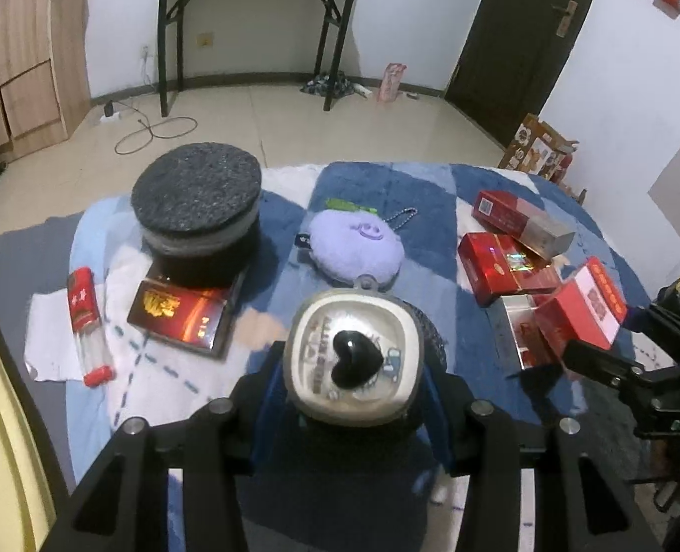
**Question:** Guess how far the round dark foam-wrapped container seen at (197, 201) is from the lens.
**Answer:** About 12.4 cm.

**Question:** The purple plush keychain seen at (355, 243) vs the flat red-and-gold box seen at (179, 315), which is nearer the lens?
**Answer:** The flat red-and-gold box.

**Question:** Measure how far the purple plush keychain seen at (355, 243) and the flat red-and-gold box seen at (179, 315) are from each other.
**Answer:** About 11.0 cm.

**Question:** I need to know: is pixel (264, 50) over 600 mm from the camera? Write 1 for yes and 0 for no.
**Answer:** 1

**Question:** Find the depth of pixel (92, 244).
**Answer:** About 17.4 cm.

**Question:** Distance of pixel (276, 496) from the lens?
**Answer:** About 12.7 cm.

